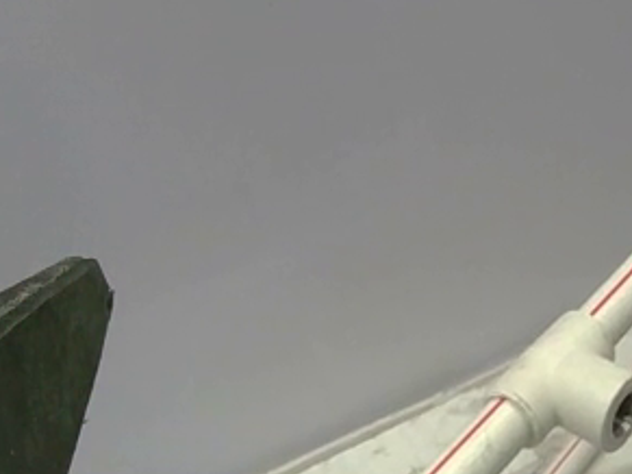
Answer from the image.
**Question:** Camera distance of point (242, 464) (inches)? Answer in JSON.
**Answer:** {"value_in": 38.5}

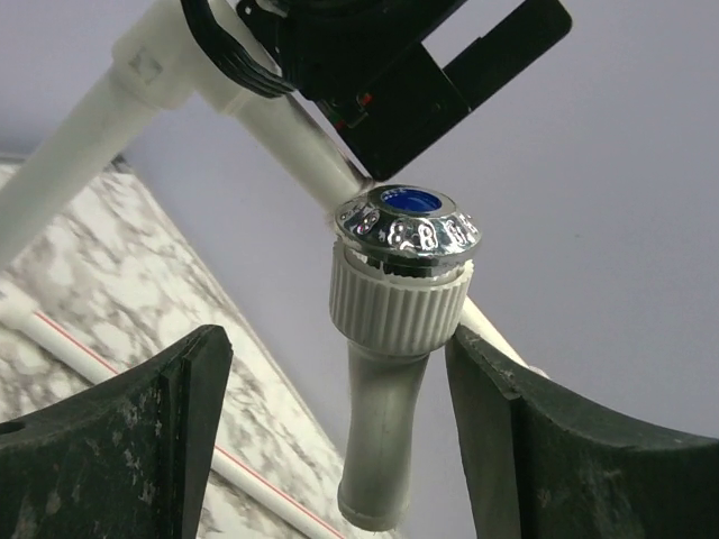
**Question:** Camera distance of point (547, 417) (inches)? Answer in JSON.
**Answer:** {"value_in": 3.1}

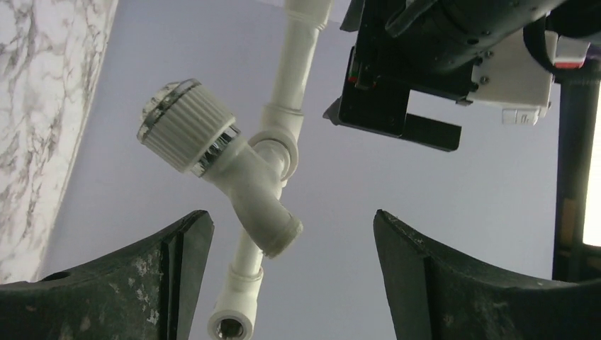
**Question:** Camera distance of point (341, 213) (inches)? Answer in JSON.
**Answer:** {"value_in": 29.3}

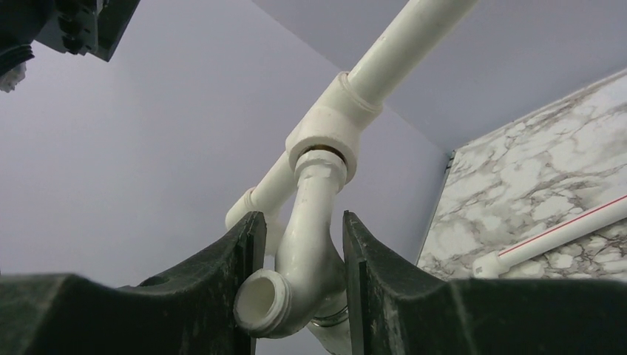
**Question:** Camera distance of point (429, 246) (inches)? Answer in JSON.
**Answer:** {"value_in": 26.7}

